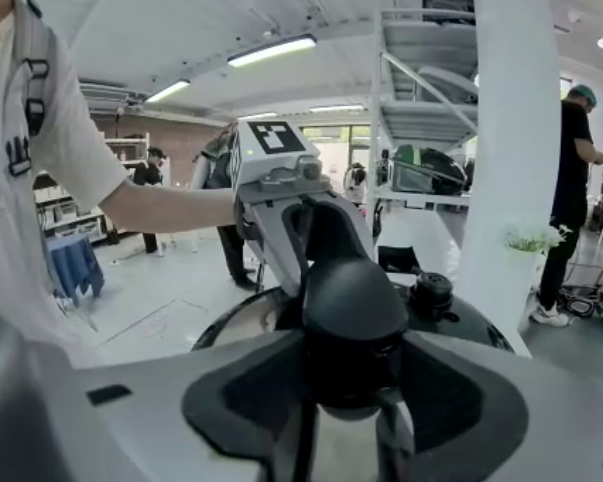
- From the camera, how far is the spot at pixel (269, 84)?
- 3732 mm
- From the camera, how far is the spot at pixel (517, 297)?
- 523 mm
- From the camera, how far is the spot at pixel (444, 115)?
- 791 mm
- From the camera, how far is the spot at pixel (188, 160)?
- 5291 mm
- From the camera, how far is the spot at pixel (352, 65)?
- 2757 mm
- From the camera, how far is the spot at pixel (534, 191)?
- 413 mm
